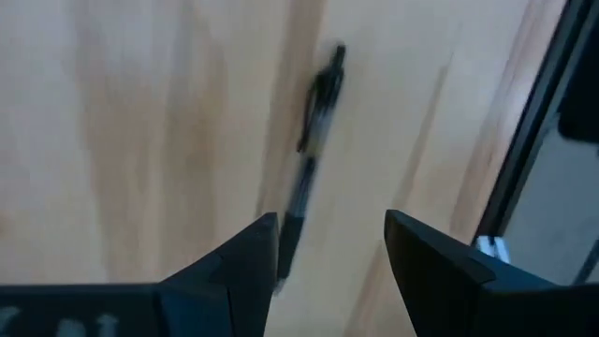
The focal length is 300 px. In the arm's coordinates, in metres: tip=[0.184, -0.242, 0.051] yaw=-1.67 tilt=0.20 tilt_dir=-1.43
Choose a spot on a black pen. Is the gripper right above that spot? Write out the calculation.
Black pen: pixel (309, 160)
Spot straight below the gripper: (300, 175)
Error right in the image ~ 0.004 m
Error up in the image ~ 0.008 m
Image right, in the arm's axes = (cos(yaw), sin(yaw)) = (cos(-1.67), sin(-1.67)) = (-0.099, -0.995)
Image up, in the arm's axes = (-sin(yaw), cos(yaw)) = (0.995, -0.099)
Move = error right * image right + error up * image up = 0.004 * (-0.099, -0.995) + 0.008 * (0.995, -0.099) = (0.008, -0.005) m
Goal = tip + move = (0.184, -0.242) + (0.008, -0.005) = (0.192, -0.247) m
Length of the move = sqrt(0.008**2 + (-0.005)**2) = 0.009 m
Lined up (within 0.02 m)? 0.009 < 0.02, so yes
